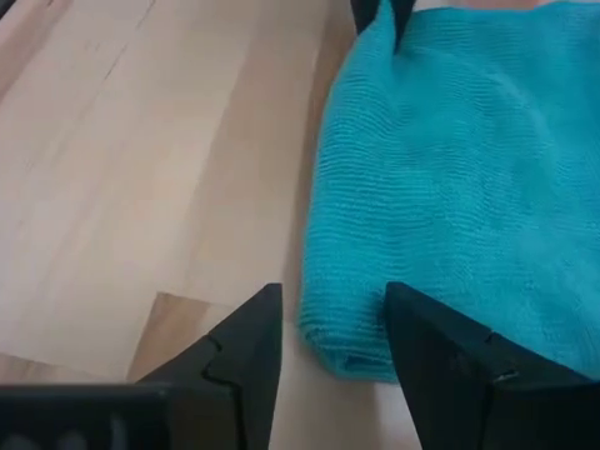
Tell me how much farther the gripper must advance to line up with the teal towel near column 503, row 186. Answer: 0.040m
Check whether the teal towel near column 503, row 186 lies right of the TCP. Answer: yes
